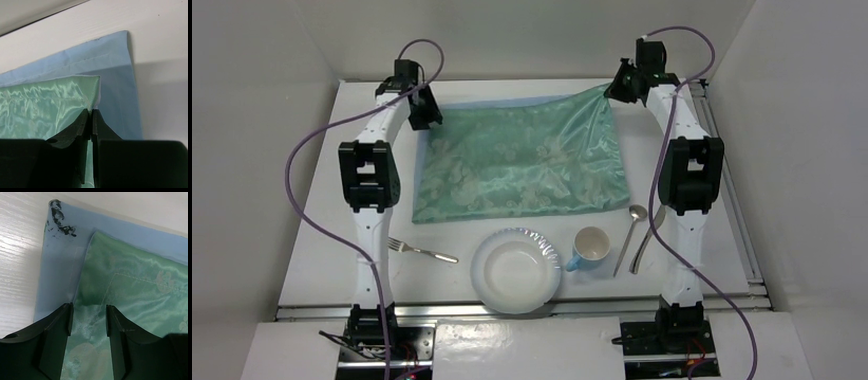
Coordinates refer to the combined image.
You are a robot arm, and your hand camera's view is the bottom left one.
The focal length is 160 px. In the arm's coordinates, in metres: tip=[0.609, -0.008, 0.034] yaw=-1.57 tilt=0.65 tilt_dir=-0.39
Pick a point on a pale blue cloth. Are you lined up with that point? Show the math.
Pale blue cloth: at (58, 272)
Where the gripper would land if it went straight down: (86, 305)
Gap right in the image: about -0.025 m
Gap up in the image: about 0.033 m
Image right, in the arm's axes = (cos(yaw), sin(yaw)) = (cos(-1.57), sin(-1.57)) = (0.001, -1.000)
Image up, in the arm's axes = (-sin(yaw), cos(yaw)) = (1.000, 0.001)
Move = gap right * image right + gap up * image up = -0.025 * (0.001, -1.000) + 0.033 * (1.000, 0.001) = (0.033, 0.025) m
Target = tip + move = (0.609, -0.008) + (0.033, 0.025) = (0.642, 0.017) m
Distance to move = sqrt(0.033^2 + 0.025^2) = 0.041 m
Lined up (within 0.02 m)? 0.041 >= 0.02, so no
